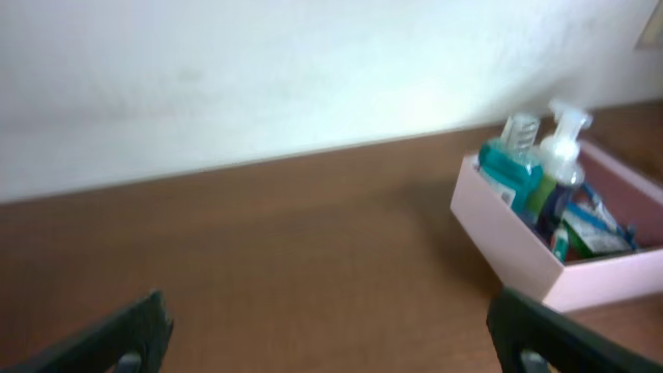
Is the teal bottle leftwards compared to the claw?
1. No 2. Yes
1
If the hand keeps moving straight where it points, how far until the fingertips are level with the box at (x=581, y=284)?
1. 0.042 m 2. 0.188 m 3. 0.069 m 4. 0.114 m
2
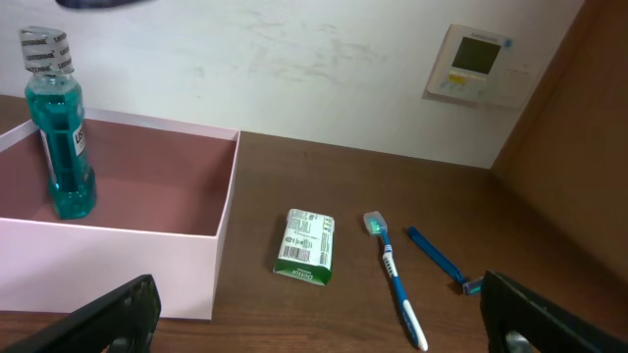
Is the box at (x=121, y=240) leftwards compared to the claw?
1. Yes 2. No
1
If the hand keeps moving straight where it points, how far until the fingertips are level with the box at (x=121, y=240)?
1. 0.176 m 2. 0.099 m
2
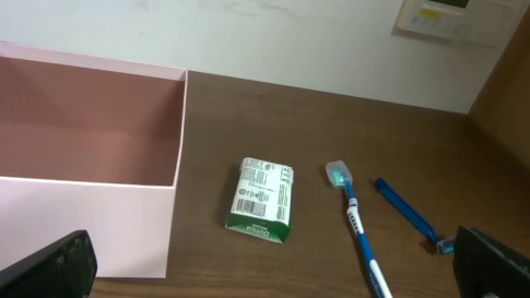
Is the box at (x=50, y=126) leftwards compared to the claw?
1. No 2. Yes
2
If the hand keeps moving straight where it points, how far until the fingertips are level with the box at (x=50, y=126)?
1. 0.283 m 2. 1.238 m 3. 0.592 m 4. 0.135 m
1
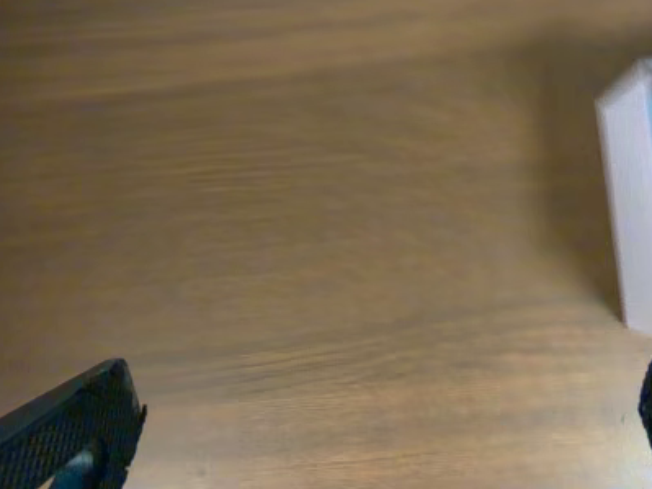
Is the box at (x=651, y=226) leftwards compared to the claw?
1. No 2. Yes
1
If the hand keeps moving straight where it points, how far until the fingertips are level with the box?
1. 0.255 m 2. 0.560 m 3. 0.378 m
1
